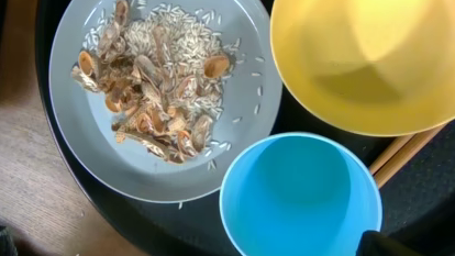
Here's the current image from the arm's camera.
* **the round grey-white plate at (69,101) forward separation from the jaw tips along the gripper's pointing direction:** 21 cm
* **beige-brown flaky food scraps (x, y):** (148,96)
